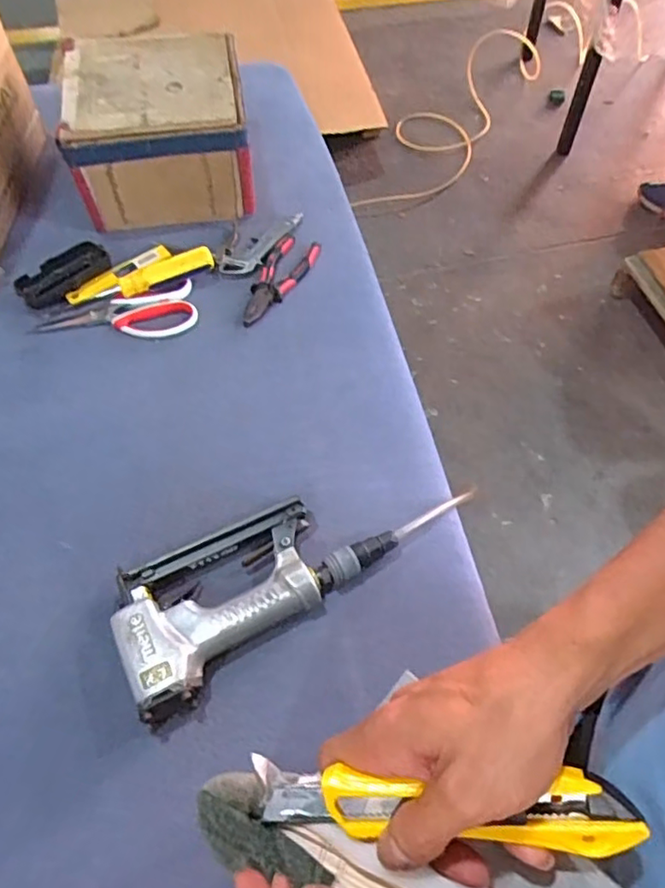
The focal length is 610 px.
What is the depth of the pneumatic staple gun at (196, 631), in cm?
52.6
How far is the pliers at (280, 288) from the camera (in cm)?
73.9
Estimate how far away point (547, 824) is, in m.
0.268
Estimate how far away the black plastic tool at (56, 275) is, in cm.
72.9
